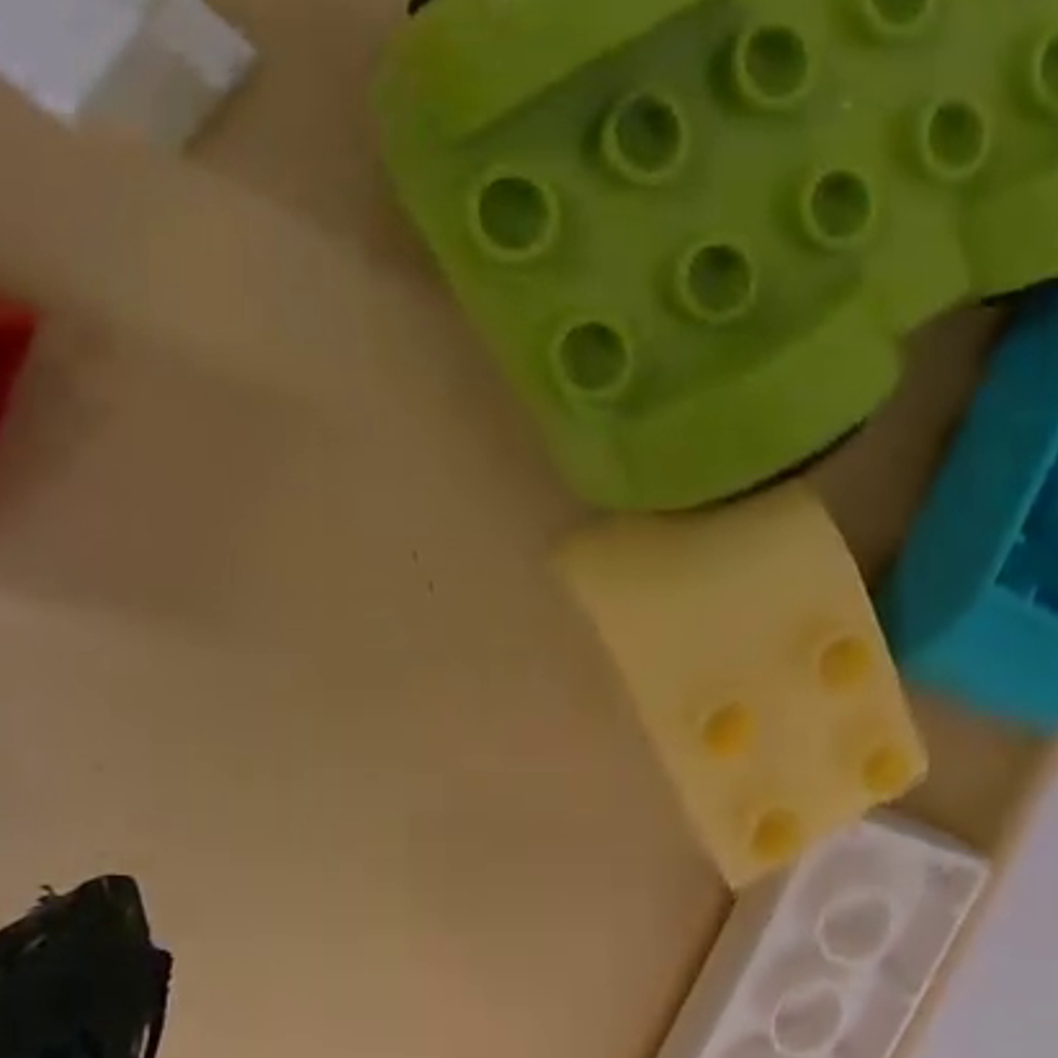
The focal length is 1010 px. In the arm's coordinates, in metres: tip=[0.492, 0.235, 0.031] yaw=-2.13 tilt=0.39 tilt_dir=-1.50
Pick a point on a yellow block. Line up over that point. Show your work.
Yellow block: at (745, 668)
Going straight down, the gripper lands at: (529, 752)
Gap right in the picture ≈ 0.023 m
Gap up in the picture ≈ 0.017 m
Picture right, in the arm's axes = (cos(yaw), sin(yaw)) = (cos(-2.13), sin(-2.13)) = (-0.531, -0.848)
Picture up, in the arm's axes = (-sin(yaw), cos(yaw)) = (0.848, -0.531)
Move = gap right * picture right + gap up * picture up = 0.023 * (-0.531, -0.848) + 0.017 * (0.848, -0.531) = (0.002, -0.029) m
New position = tip + move = (0.492, 0.235) + (0.002, -0.029) = (0.494, 0.206) m
Length of the move = sqrt(0.002^2 + (-0.029)^2) = 0.029 m
Already lined up (within 0.02 m)? 0.029 >= 0.02, so no
